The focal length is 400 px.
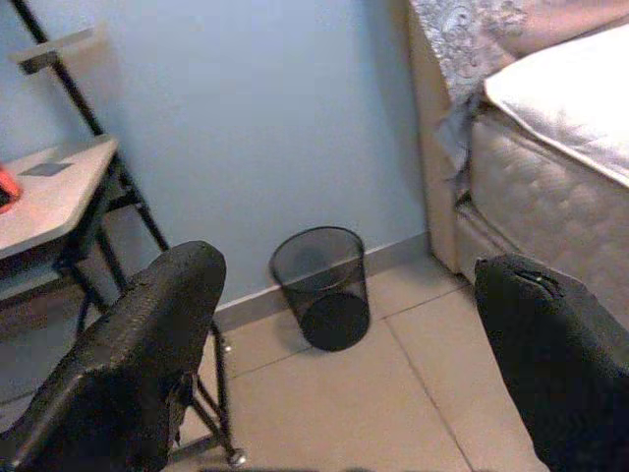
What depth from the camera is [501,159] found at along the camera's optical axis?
30.32 inches

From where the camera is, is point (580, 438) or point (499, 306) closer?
point (580, 438)

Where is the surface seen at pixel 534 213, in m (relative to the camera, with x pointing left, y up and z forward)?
(-0.393, 0.045, 0.723)

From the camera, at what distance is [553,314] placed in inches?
2.78

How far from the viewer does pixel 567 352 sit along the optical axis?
67 millimetres

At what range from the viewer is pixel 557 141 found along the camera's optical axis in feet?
2.089

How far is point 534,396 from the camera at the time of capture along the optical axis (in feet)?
0.246

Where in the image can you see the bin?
(322, 285)

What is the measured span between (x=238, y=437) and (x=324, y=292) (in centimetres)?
39.1

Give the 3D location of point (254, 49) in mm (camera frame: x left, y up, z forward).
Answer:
(136, 406, 855)

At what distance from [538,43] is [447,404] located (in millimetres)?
781

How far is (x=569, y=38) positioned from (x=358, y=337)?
81.4 cm

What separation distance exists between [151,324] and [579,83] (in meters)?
0.795

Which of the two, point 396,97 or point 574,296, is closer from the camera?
point 574,296

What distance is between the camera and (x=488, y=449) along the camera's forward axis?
0.801m

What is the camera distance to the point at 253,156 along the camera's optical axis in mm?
956

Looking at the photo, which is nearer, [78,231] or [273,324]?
[78,231]

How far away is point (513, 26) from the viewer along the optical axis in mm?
791
